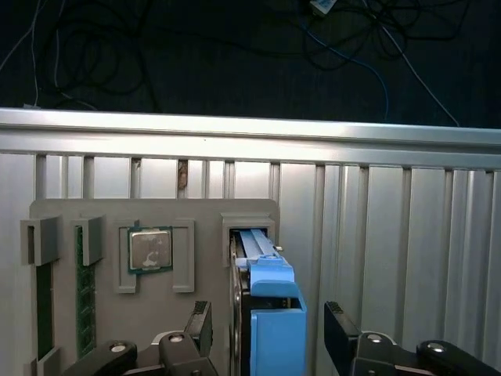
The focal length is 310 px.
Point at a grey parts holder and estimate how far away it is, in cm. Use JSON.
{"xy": [138, 305], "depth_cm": 25.8}
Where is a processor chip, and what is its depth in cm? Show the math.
Pixel: (150, 244)
Opposite edges: (149, 228), (150, 271)
Size in pixels = sqrt((150 - 149)^2 + (271 - 228)^2) = 43 px
Actual size ≈ 3.5 cm
Depth = focal length * actual size / size in pixels = 310 * 3.5 / 43 = 25.2 cm
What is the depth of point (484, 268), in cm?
28.3
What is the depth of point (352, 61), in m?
1.090
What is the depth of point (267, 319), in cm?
11.1
